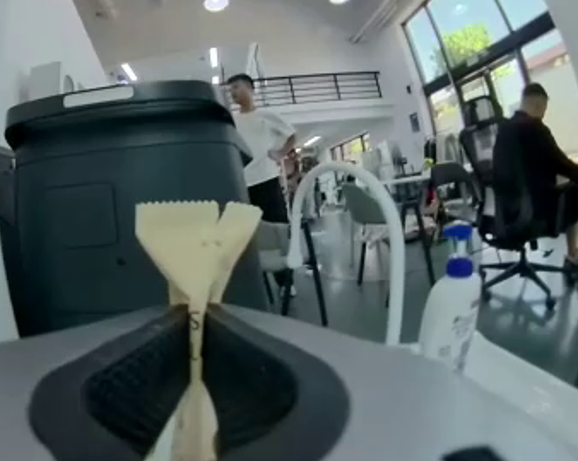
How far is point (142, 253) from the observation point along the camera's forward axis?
0.418 m

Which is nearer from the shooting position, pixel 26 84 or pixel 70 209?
pixel 70 209

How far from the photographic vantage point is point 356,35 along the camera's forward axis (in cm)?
521.7

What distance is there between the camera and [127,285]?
414 mm

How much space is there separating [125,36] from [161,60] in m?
0.979

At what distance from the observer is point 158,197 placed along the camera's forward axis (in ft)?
1.383

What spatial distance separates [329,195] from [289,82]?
2.659 metres

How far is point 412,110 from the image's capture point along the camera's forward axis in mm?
5478

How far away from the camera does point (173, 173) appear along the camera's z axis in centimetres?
43.1

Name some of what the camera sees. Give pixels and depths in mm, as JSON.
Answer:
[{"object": "wrapped toothbrush", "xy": [195, 296], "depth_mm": 104}]

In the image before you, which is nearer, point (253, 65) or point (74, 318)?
point (74, 318)

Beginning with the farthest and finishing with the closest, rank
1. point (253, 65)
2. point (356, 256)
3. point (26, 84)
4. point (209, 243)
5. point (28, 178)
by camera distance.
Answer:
point (253, 65) > point (356, 256) > point (26, 84) > point (28, 178) > point (209, 243)

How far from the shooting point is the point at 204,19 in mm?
4059

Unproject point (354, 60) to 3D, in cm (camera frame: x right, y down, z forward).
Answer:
(181.5, -389.9, 552.7)

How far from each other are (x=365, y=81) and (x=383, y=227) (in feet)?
17.991

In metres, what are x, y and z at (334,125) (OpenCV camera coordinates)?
(1.130, -2.345, 5.786)

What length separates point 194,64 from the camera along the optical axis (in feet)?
14.835

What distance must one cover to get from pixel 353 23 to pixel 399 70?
1563 mm
